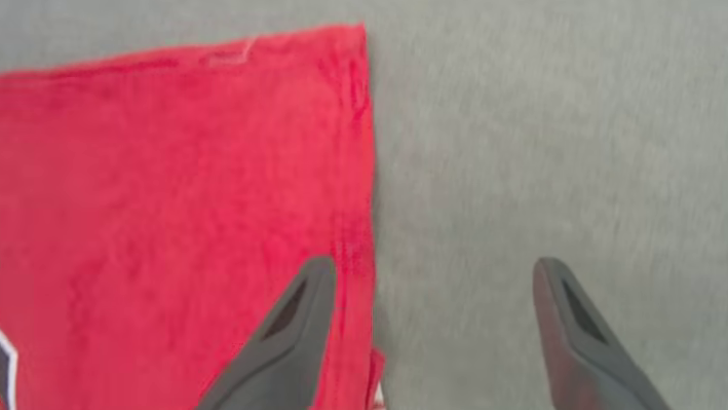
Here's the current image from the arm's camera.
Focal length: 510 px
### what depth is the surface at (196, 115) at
Somewhere near 10.1 in.

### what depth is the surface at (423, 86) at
Somewhere near 10.4 in.

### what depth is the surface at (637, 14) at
Somewhere near 10.9 in.

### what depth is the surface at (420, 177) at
Somewhere near 9.7 in.

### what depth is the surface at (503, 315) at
Somewhere near 8.7 in.

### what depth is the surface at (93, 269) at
Somewhere near 9.4 in.

